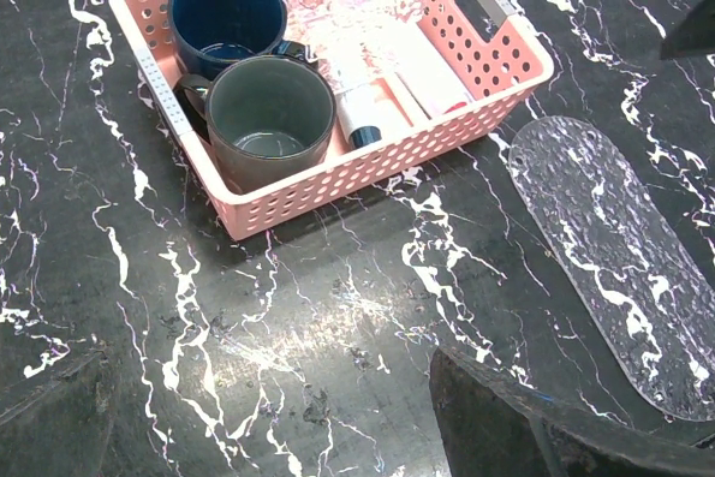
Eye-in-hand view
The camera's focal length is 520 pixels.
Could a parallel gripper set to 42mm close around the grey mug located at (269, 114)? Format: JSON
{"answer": false}
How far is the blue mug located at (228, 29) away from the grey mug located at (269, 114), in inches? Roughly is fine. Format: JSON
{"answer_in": 4}
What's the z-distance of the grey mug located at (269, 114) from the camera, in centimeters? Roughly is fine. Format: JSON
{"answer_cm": 41}
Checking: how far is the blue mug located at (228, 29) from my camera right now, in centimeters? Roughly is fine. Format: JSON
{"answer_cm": 44}
